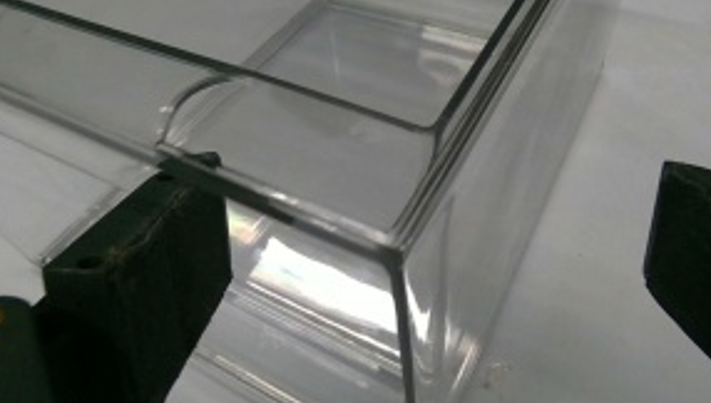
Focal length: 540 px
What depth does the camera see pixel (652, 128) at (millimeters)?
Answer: 211mm.
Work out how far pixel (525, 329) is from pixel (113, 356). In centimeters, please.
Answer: 13cm.
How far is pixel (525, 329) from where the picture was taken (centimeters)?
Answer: 17cm.
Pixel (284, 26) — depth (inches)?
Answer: 11in.
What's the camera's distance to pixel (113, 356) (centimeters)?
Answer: 7cm.
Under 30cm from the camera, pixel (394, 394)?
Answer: Yes.
